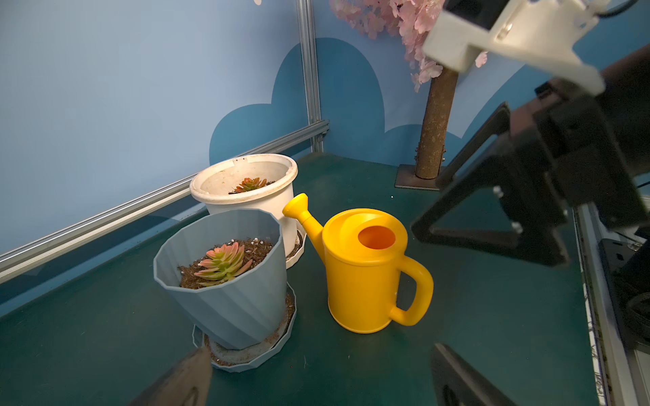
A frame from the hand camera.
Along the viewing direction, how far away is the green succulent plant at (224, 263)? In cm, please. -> 25.3 cm.
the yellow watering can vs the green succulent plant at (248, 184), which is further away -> The green succulent plant.
